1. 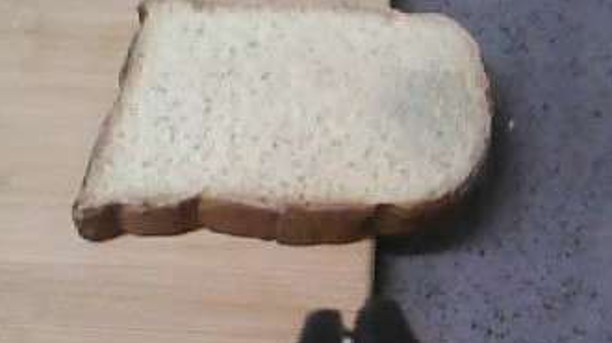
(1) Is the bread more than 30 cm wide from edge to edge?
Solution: nope
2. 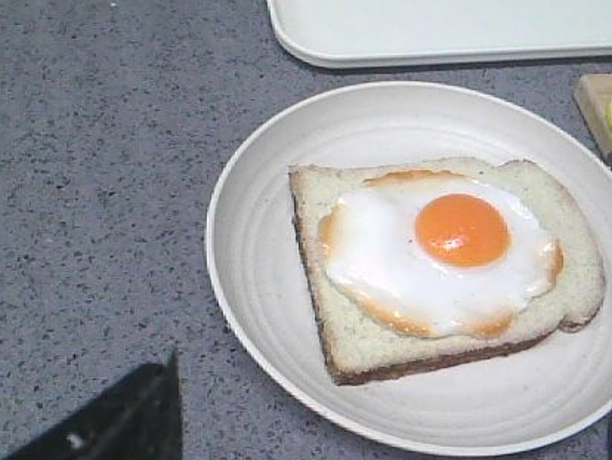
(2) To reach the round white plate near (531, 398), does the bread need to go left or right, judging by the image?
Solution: right
